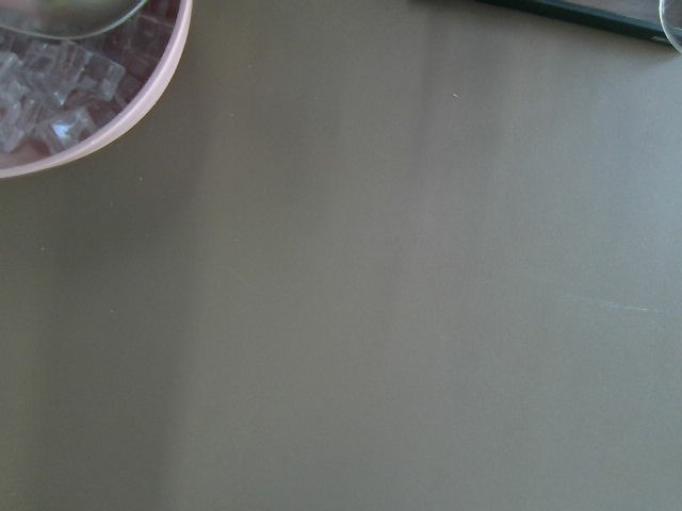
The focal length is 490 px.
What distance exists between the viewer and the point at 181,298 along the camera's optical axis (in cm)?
32.3

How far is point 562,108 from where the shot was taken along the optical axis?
338 millimetres

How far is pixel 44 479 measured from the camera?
0.323 meters

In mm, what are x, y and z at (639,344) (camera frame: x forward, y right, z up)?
(359, 217, -66)

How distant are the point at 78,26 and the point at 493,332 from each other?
0.303 metres

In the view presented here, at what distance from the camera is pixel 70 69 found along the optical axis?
254 millimetres

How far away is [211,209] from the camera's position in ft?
1.050

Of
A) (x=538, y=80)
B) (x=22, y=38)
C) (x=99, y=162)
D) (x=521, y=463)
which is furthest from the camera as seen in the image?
(x=521, y=463)

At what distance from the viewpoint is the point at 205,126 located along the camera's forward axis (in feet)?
1.035

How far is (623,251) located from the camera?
13.85 inches

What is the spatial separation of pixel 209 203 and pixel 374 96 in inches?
5.09

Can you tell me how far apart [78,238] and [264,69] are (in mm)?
161

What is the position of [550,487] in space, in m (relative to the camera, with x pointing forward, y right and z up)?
(0.361, 0.153, -0.171)

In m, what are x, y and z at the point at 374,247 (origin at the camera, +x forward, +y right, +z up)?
(0.333, 0.022, 0.004)

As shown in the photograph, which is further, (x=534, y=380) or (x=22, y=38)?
(x=534, y=380)

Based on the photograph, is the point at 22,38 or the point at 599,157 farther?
the point at 599,157

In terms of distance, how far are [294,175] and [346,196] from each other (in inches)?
1.46

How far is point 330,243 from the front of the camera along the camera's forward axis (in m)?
0.330

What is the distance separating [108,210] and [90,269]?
0.040 metres

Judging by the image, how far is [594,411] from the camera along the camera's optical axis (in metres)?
0.359

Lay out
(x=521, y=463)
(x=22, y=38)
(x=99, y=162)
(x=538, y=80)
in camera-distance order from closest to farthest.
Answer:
(x=22, y=38), (x=99, y=162), (x=538, y=80), (x=521, y=463)

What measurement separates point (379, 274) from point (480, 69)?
0.502 feet

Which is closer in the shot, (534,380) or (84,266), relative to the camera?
(84,266)
